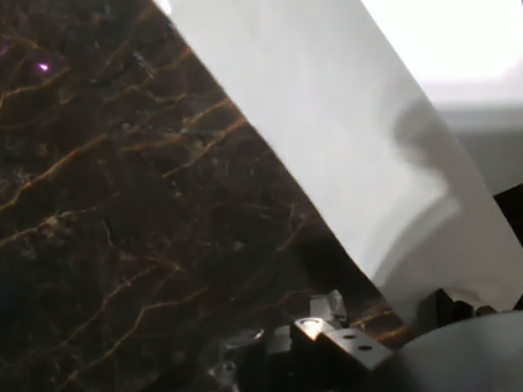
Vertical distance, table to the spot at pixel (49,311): 0.000m
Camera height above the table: 0.299m
